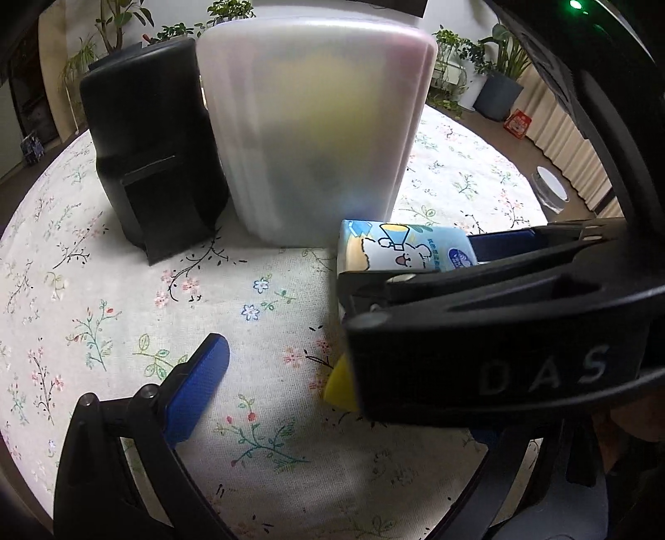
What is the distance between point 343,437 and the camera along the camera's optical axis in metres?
0.097

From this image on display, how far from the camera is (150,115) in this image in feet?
0.265

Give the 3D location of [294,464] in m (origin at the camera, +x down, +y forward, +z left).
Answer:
(0.087, 0.087, 0.016)

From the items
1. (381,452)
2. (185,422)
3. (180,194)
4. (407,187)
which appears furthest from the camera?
(407,187)

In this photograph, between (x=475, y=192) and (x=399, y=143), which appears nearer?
(x=399, y=143)

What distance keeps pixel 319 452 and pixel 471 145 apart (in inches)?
14.53

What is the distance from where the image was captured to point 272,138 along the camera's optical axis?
0.092m

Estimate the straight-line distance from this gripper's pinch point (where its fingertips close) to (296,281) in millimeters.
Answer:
33

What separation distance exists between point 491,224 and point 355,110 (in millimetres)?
170

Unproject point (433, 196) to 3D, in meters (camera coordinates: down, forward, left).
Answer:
(-0.058, 0.199, -0.087)

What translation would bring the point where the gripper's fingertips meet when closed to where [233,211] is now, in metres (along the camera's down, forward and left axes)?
(-0.071, 0.030, 0.064)

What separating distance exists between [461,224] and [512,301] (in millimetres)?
165

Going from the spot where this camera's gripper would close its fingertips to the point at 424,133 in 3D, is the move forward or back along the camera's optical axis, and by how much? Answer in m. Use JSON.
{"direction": "forward", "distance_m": 0.141}

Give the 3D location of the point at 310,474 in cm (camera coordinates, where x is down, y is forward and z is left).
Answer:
(9.2, 8.5, 0.9)

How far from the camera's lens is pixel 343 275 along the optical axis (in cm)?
10.7

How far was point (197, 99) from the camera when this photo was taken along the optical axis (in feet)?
0.318

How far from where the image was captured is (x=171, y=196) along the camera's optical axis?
11.3 centimetres

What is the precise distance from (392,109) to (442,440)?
0.514 feet

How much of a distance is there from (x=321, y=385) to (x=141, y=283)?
4.61 inches

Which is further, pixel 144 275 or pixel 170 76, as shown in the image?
pixel 144 275

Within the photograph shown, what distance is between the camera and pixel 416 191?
198 millimetres

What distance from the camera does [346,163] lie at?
0.360ft

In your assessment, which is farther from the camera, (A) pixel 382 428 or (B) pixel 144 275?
(B) pixel 144 275

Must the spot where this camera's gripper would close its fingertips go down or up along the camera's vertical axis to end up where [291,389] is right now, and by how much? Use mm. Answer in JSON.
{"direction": "down", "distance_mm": 22}

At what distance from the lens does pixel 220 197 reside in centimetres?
14.9

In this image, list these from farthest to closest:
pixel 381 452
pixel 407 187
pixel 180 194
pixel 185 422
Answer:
1. pixel 407 187
2. pixel 180 194
3. pixel 381 452
4. pixel 185 422

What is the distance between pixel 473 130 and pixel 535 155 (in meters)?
0.884
